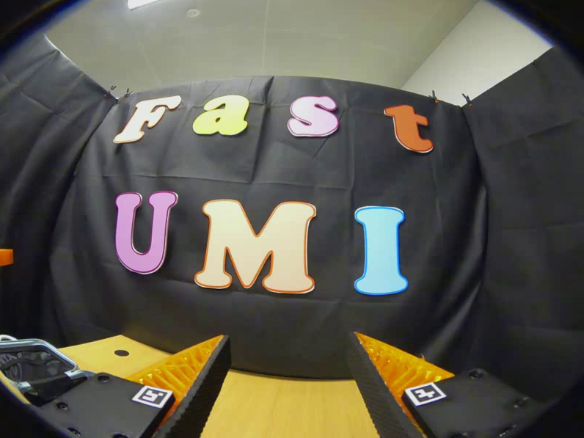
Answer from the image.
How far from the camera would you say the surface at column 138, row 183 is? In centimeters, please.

roughly 73.1 cm

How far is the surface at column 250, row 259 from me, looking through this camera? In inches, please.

roughly 26.4 in

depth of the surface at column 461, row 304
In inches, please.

roughly 24.9 in

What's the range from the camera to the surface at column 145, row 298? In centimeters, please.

roughly 63.2 cm

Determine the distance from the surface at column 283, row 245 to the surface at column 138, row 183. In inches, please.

roughly 23.7 in

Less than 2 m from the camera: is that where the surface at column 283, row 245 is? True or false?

true

